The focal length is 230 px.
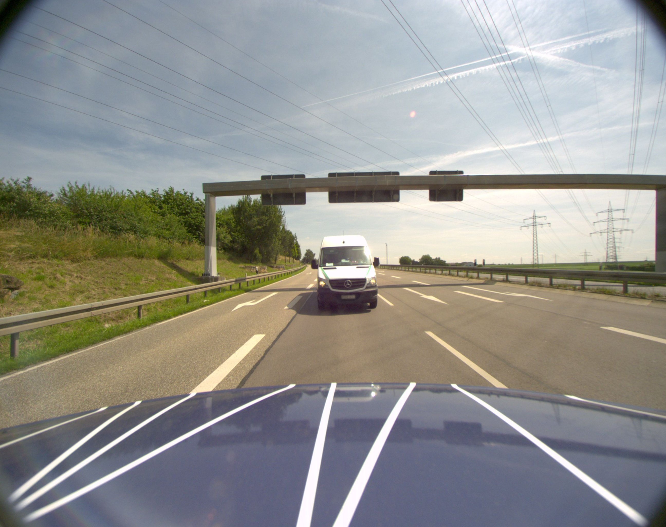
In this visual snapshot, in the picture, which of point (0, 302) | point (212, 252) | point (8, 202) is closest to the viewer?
point (0, 302)

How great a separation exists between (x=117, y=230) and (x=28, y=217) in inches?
128

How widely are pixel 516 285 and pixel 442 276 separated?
7.45 meters

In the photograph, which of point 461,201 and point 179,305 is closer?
point 179,305

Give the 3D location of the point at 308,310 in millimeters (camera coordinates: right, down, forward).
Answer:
(-912, 1562, 8149)

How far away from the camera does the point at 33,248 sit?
8322 mm

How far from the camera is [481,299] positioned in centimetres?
937

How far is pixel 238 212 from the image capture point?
25667mm

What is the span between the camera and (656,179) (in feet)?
45.6

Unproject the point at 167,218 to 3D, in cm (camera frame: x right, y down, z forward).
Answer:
(-1252, -355, 1752)

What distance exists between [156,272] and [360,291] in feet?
36.7

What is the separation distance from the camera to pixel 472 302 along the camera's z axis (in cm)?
871

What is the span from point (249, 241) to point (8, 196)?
1769 cm

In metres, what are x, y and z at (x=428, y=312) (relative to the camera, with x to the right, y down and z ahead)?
(2.97, 1.45, 7.39)

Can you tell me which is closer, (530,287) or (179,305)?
(179,305)

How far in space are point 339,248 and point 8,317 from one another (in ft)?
29.5

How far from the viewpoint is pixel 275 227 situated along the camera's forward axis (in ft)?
87.0

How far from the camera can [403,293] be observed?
453 inches

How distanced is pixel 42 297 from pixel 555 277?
730 inches

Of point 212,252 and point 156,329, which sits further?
point 212,252

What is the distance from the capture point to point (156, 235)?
48.4 ft

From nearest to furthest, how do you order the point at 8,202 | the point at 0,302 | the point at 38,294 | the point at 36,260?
the point at 0,302 → the point at 38,294 → the point at 36,260 → the point at 8,202

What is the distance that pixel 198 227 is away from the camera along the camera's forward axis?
21322 mm
